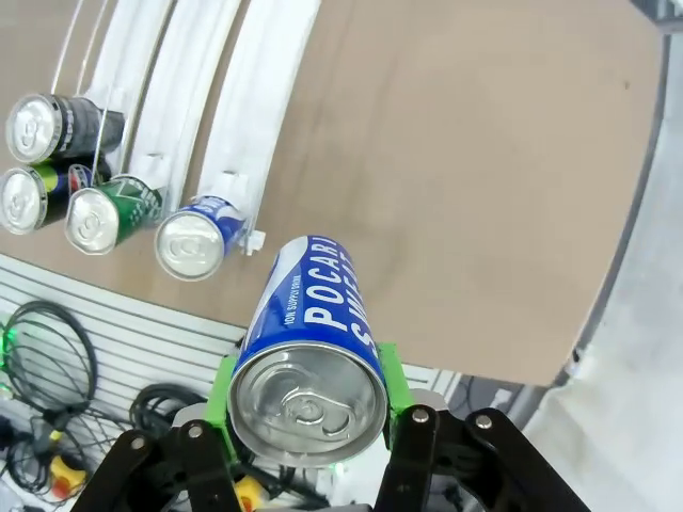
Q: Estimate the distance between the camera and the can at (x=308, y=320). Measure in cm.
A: 12.0 centimeters
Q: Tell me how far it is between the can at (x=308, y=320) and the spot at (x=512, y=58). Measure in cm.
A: 41.6 centimeters
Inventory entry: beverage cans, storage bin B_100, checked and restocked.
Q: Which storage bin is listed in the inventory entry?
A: Storage bin B_100.
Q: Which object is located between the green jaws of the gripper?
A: A blue and white Pocari Sweat can is between the green jaws of the gripper.
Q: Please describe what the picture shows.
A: The picture shows a gripper with green jaws holding a blue and white drink can, with several other cans at the ends of white chutes on a brown surface and black cables nearby.
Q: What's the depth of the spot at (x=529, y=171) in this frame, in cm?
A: 41.8 centimeters
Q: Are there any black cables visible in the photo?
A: Yes, black cables are visible in the photo.
